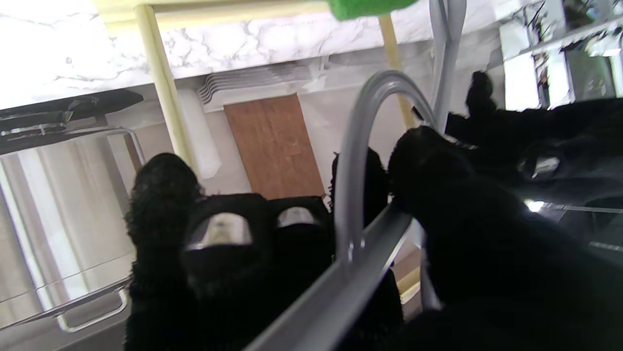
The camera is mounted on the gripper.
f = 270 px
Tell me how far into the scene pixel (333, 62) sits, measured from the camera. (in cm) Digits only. 60.2
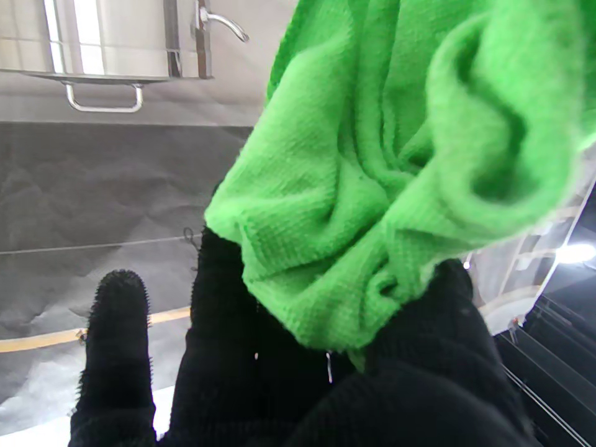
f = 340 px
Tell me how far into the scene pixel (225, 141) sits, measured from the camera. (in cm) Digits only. 50.8
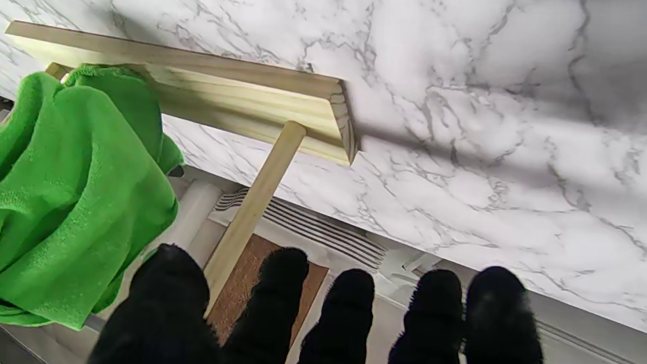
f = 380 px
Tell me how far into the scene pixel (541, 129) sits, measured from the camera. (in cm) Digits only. 19.3
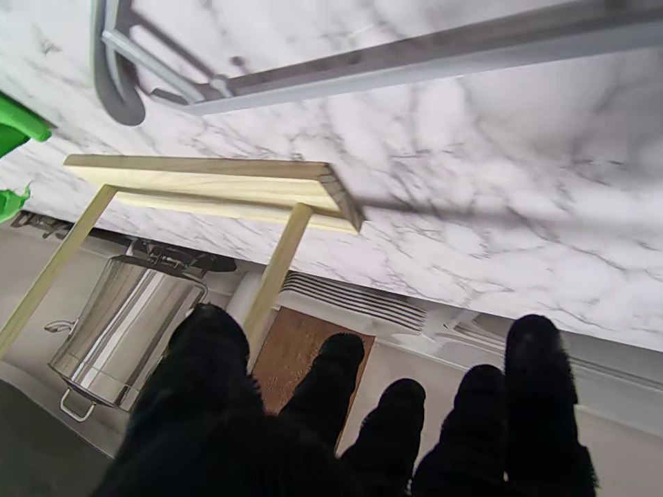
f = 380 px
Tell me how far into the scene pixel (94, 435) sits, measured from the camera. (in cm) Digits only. 58.8
